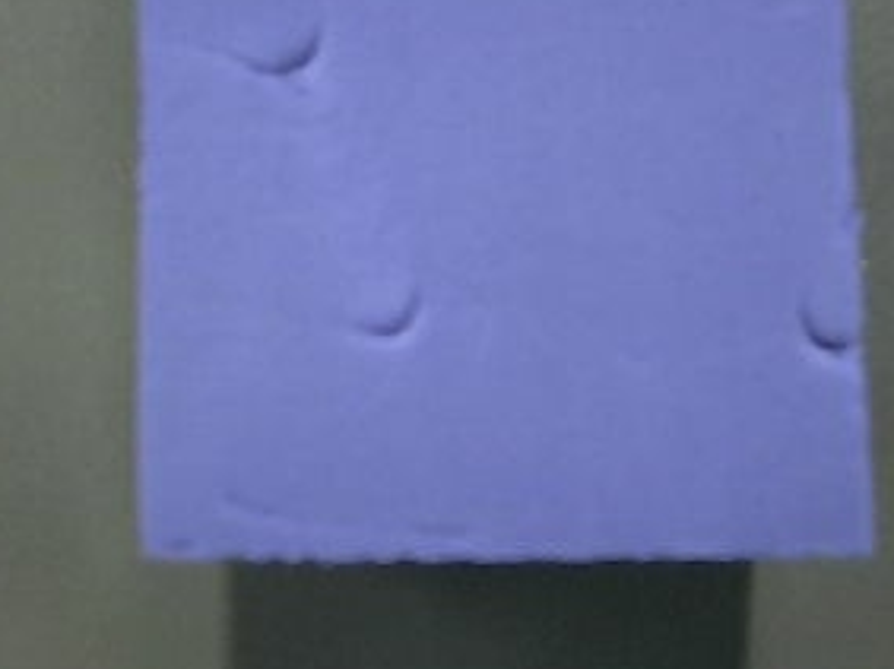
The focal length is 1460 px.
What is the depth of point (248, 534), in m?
0.124
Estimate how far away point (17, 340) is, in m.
0.188
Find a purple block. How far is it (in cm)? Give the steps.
Location: (502, 214)
Endpoints: (143, 222), (853, 204)
Size in pixels = sqrt((853 - 143)^2 + (222 - 204)^2) = 710 px
Real size ≈ 6.0 cm
Depth = focal length * real size / size in pixels = 1460 * 6.0 / 710 = 12.3 cm
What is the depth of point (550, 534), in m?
0.122
